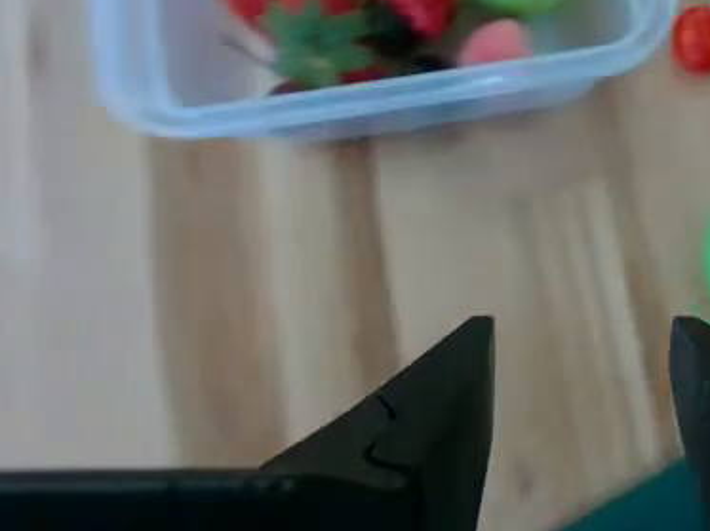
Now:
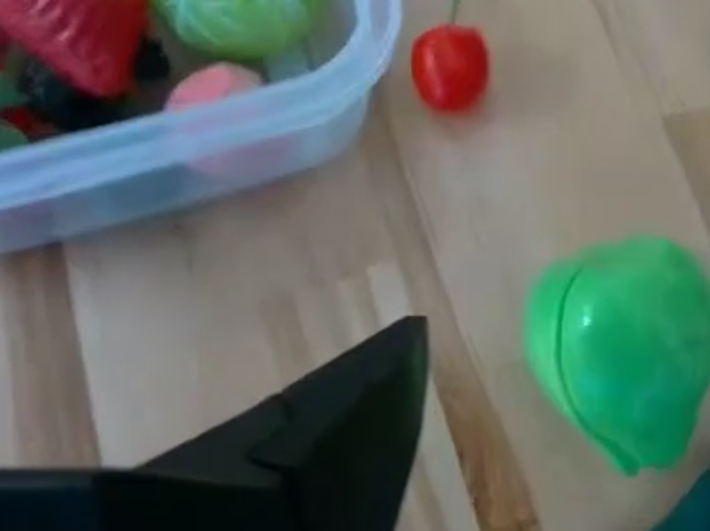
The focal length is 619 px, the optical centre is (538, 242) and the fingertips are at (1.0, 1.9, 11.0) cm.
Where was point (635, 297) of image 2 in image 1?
out of view
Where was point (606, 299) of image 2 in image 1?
out of view
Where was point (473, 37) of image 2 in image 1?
out of view
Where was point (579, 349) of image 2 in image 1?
out of view
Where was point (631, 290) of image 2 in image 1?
out of view
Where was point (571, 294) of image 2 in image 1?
out of view
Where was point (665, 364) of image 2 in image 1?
out of view
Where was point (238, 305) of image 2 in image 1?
[490, 200]
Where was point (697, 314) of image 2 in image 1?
out of view
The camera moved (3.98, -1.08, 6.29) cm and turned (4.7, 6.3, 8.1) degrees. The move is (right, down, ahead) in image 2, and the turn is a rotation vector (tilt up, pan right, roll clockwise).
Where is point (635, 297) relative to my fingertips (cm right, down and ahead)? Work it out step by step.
Same point in image 1: out of view, so can't triangulate
Estimated depth ≈ 14.6 cm
Right of the camera = (x - centre x) × depth / focal length = (635 - 538) × 14.6 / 619 = 2.3 cm
Down from the camera = (y - centre y) × depth / focal length = (297 - 242) × 14.6 / 619 = 1.3 cm
From the fingertips = (right, down, depth) - fingertips = (2.3, 1.3, 14.6) - (1.0, 1.9, 11.0) = (1.3, -0.6, 3.6) cm
Between the fingers? no
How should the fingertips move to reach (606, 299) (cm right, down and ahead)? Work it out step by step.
Same point in image 1: out of view, so can't triangulate
Estimated depth ≈ 14.4 cm
Right of the camera = (x - centre x) × depth / focal length = (606 - 538) × 14.4 / 619 = 1.6 cm
Down from the camera = (y - centre y) × depth / focal length = (299 - 242) × 14.4 / 619 = 1.3 cm
From the fingertips = (right, down, depth) - fingertips = (1.6, 1.3, 14.4) - (1.0, 1.9, 11.0) = (0.6, -0.6, 3.4) cm
Between the fingers? no
